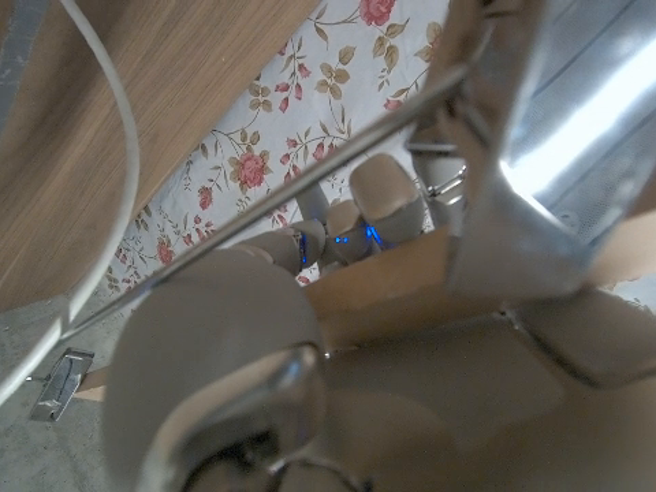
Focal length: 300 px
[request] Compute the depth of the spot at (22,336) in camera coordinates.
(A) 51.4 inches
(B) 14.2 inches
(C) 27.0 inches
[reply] (C) 27.0 inches
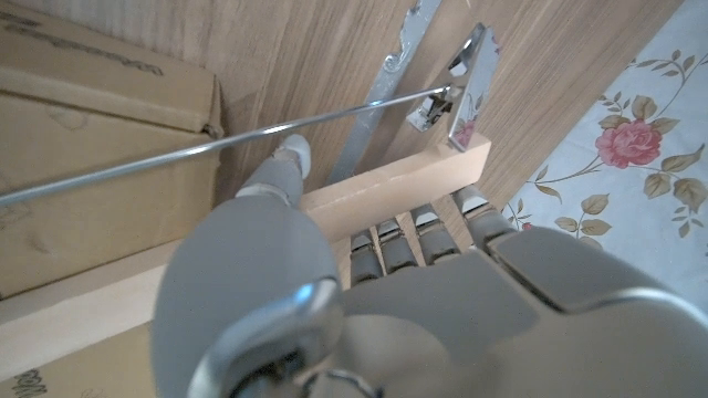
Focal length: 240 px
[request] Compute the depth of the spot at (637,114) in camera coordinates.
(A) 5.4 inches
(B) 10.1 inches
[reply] (B) 10.1 inches
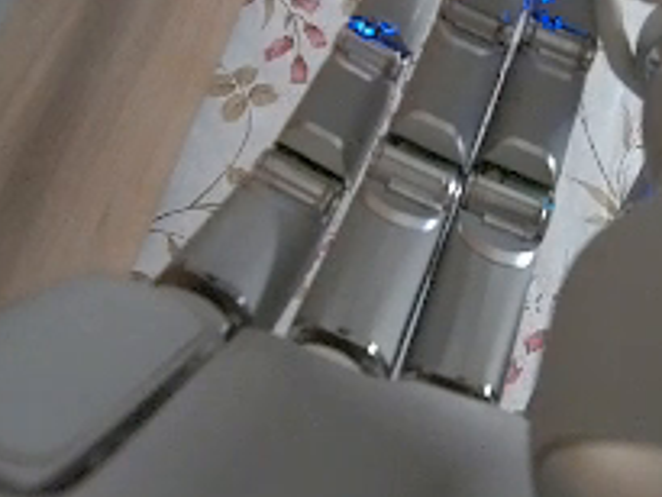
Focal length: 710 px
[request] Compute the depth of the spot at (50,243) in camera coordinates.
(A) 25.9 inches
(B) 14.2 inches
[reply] (B) 14.2 inches
